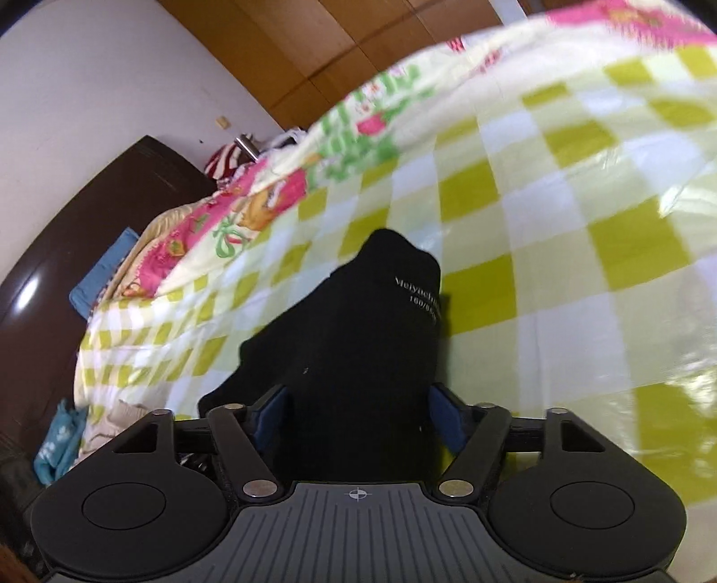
In this photo, does the garment at 359,341 lie less than 8 in from the point the shot was taken from? Yes or no? Answer: yes
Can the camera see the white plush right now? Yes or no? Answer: no
